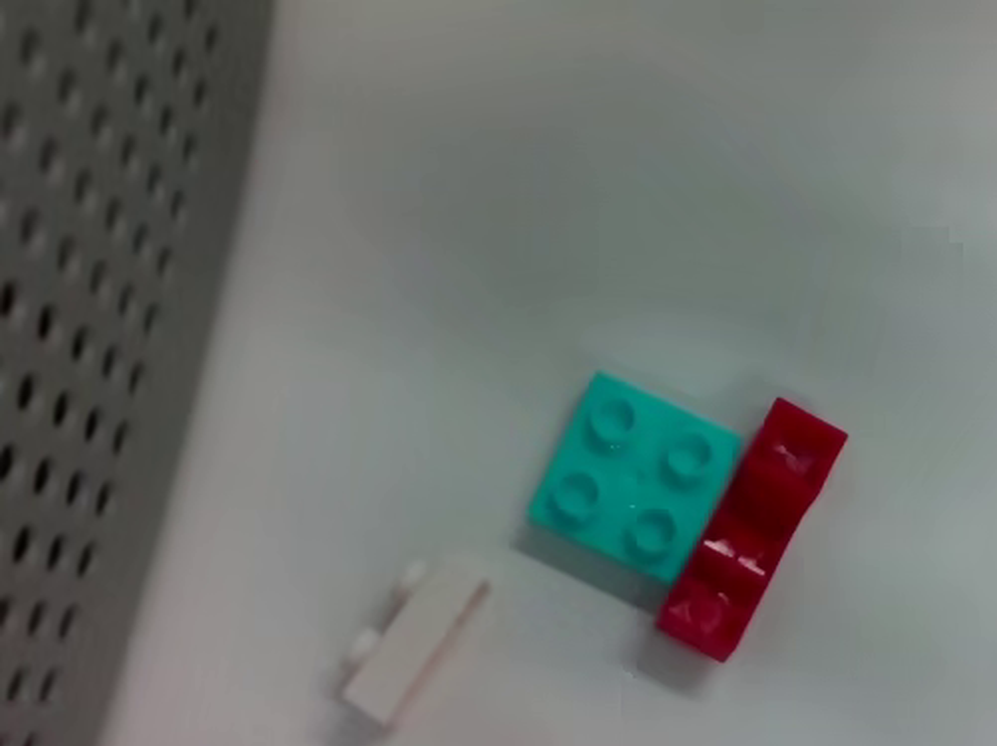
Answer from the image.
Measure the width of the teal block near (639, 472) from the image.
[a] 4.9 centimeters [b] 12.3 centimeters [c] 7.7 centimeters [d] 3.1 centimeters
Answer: [d] 3.1 centimeters
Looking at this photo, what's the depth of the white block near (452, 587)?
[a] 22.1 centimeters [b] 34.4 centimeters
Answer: [a] 22.1 centimeters
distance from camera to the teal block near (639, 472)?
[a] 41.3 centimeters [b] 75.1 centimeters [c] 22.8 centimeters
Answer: [c] 22.8 centimeters
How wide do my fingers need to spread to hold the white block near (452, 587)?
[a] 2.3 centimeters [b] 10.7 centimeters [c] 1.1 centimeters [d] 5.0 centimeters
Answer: [c] 1.1 centimeters
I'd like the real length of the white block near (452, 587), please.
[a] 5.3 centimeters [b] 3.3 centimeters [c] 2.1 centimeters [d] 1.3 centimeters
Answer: [b] 3.3 centimeters
